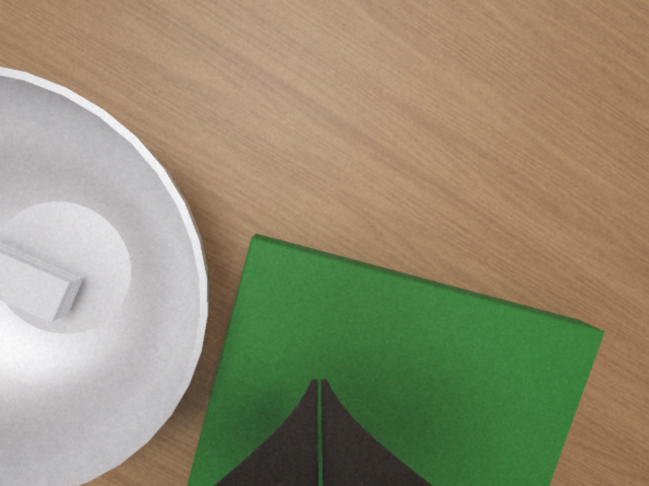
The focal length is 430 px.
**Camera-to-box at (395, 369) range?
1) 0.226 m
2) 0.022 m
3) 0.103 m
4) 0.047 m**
1

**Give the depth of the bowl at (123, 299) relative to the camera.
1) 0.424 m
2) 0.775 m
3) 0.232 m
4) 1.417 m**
3

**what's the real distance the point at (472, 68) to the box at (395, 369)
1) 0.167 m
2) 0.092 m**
1

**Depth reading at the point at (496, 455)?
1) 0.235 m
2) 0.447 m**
1

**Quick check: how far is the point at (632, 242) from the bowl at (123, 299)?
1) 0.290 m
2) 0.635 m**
1

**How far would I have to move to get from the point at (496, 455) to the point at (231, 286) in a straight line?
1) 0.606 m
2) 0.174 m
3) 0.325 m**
2

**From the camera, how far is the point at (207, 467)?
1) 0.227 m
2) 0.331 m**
1

